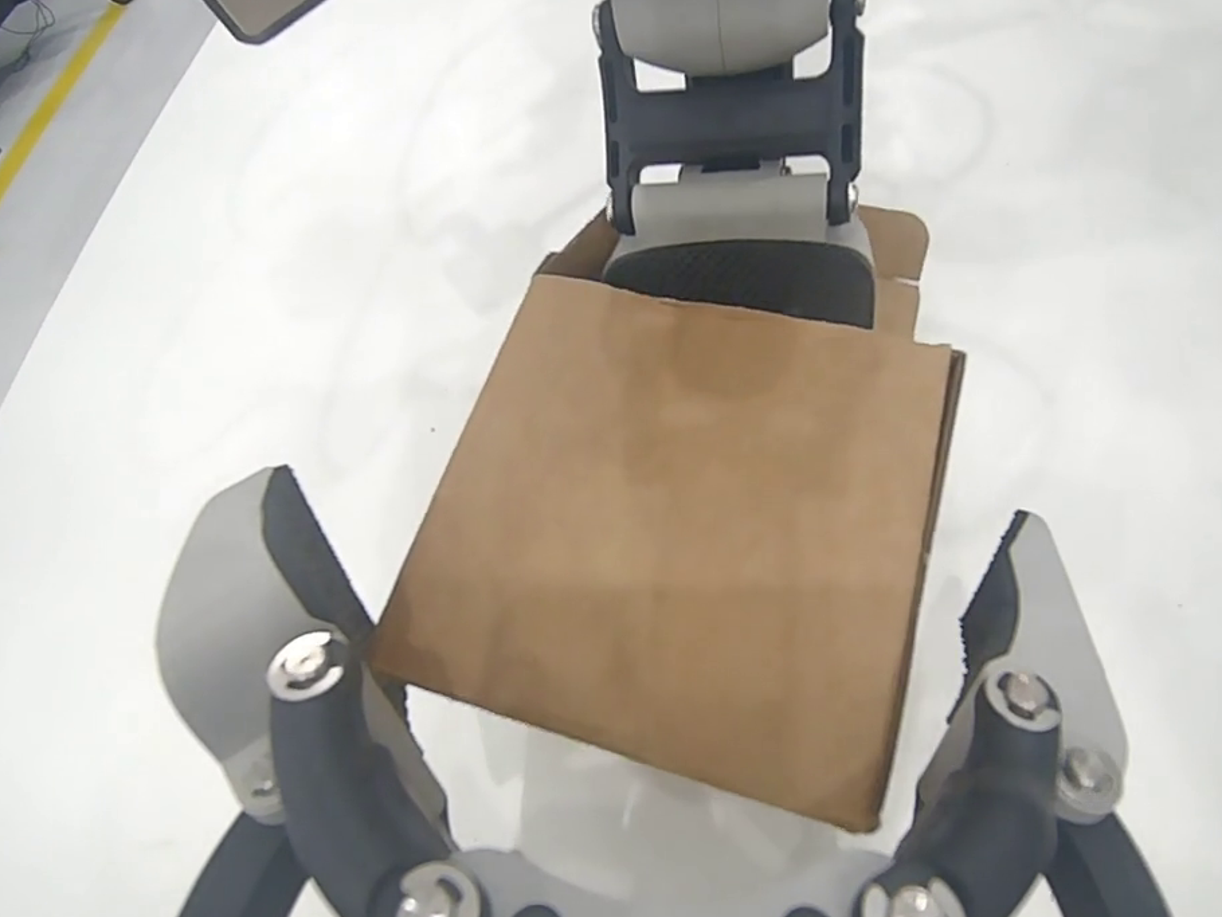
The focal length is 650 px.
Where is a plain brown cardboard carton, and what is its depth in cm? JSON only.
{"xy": [668, 556], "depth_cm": 9.5}
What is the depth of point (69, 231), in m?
1.287
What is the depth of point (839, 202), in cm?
12.4
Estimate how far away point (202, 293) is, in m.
0.250
